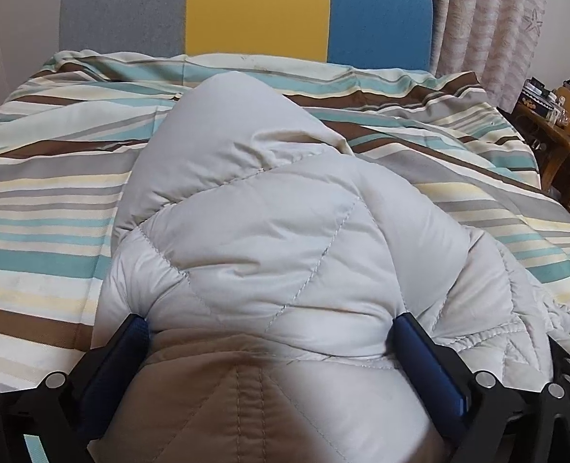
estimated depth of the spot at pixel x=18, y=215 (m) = 0.175
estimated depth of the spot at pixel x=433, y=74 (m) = 0.831
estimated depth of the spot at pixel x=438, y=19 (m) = 0.714
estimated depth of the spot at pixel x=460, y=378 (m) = 0.064
